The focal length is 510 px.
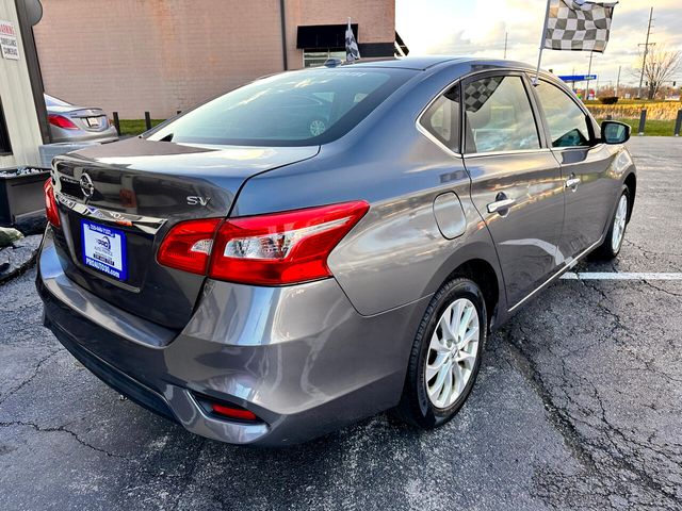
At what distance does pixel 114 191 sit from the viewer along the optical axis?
1.76m

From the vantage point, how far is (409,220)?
1.86m

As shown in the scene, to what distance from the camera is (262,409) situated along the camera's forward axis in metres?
1.58

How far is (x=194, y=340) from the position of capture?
5.27 ft

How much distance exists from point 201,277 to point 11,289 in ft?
10.8

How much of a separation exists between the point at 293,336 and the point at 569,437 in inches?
57.7

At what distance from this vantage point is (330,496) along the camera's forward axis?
6.36 feet

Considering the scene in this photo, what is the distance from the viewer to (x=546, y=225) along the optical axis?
112 inches

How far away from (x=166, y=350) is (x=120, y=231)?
45cm

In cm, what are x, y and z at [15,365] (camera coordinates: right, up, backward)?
(-186, -63, -291)

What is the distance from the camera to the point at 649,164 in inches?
444

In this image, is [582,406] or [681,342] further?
[681,342]

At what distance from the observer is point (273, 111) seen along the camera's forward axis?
238 centimetres

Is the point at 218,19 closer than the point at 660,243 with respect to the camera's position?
No

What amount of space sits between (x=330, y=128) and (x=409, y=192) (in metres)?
0.42

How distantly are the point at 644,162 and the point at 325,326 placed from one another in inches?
490

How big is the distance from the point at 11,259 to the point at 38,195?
147cm

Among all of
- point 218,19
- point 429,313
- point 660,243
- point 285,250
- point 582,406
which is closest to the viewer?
point 285,250

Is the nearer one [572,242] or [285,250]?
[285,250]

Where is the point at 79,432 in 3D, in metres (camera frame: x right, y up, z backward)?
(-1.19, -0.81, -2.32)

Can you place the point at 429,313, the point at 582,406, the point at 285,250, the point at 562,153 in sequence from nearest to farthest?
the point at 285,250, the point at 429,313, the point at 582,406, the point at 562,153

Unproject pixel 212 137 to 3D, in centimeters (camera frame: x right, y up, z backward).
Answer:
(-56, 51, -222)

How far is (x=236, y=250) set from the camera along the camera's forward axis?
1.53m
